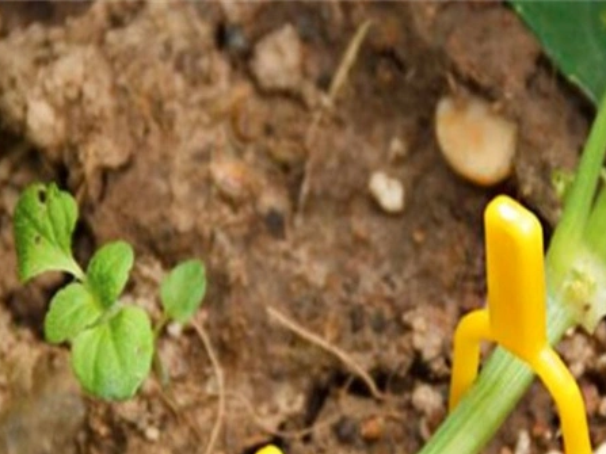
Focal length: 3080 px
- 6 centimetres: is the small green seedling seen at x=98, y=296 wider than that?
- no
- The small green seedling seen at x=98, y=296 — depth, in cm? Round it. Spell it out.
- fifty-four centimetres
- Is the green leaf seen at x=114, y=354 more than 2.4 centimetres wide, edge to edge?
- no
- If I'm looking through this camera, how far away is the yellow plastic plant clip seen at x=536, y=350, in cm? Round it. Spell it out.
- fifty-two centimetres
